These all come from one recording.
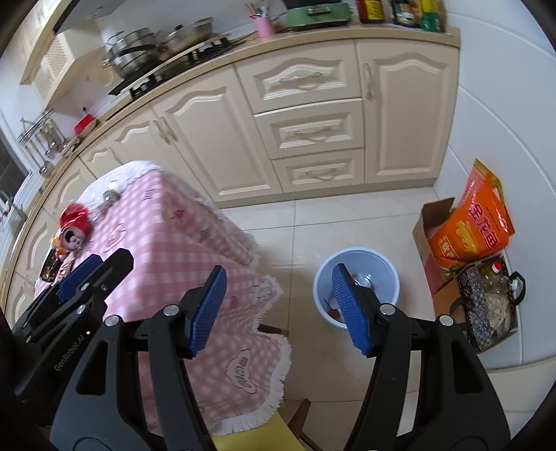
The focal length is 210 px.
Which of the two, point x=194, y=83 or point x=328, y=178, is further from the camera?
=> Point x=328, y=178 is more distant.
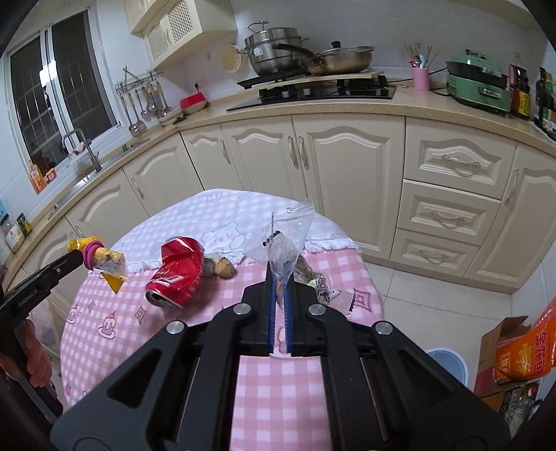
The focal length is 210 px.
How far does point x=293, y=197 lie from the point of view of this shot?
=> I'd say 101.5 cm.
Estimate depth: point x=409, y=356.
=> Depth: 5.1 cm.
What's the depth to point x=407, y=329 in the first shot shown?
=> That's 6.1 cm.
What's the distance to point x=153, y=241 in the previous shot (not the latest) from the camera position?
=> Close to 21.2 cm.
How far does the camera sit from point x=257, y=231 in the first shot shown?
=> 110.1 cm or so.
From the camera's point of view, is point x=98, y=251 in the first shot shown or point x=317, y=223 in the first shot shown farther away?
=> I'd go with point x=317, y=223 in the first shot shown.
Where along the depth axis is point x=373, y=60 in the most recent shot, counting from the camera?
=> Somewhere near 83.6 cm.
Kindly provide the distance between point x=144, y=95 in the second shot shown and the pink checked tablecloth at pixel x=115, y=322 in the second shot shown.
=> Around 181.0 cm, point to point.
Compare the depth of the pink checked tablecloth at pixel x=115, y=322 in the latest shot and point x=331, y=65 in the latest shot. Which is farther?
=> I'd go with point x=331, y=65 in the latest shot.
